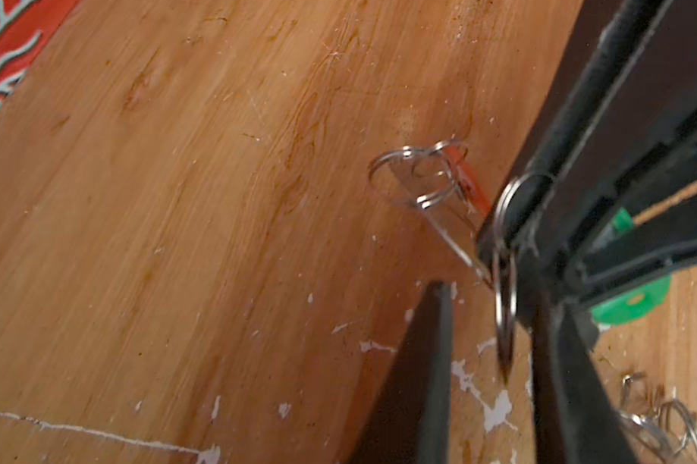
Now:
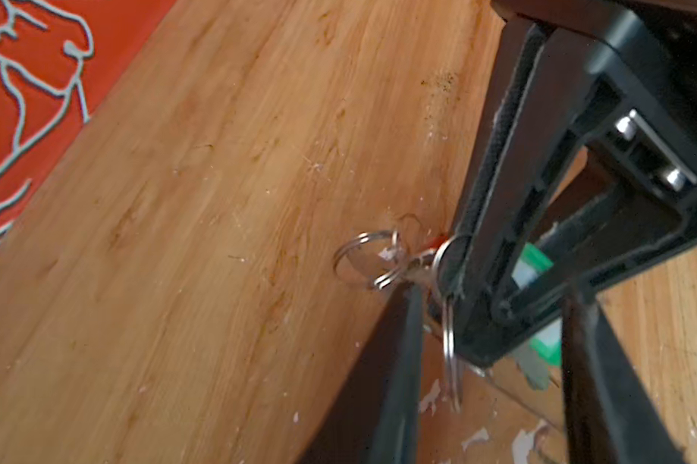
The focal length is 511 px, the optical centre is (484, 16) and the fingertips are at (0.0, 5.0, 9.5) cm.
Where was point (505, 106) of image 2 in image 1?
[620, 23]
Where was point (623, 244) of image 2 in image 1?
out of view
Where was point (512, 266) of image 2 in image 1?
[601, 227]
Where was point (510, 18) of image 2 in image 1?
out of view
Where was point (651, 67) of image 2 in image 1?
out of view
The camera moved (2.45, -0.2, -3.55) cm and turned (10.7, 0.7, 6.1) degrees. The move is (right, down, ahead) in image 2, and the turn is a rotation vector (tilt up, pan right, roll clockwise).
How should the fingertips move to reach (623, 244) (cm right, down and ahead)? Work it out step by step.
Match in image 1: out of view, so can't triangulate
Depth by eye ~ 13.4 cm
Right of the camera ~ 3.7 cm
Down from the camera ~ 5.6 cm
Offset = (right, down, depth) - fingertips = (3.7, 5.6, 13.4) - (0.0, 5.0, 9.5) = (3.7, 0.6, 3.9) cm
Would the fingertips close on that exact spot? no
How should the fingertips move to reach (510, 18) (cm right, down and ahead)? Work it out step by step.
Match in image 1: out of view, so can't triangulate
Depth by eye ~ 15.5 cm
Right of the camera = (x - centre x) * depth / focal length = (510 - 484) * 15.5 / 511 = 0.8 cm
Down from the camera = (y - centre y) * depth / focal length = (18 - 16) * 15.5 / 511 = 0.1 cm
Offset = (right, down, depth) - fingertips = (0.8, 0.1, 15.5) - (0.0, 5.0, 9.5) = (0.8, -4.9, 6.0) cm
Would the fingertips close on that exact spot? no
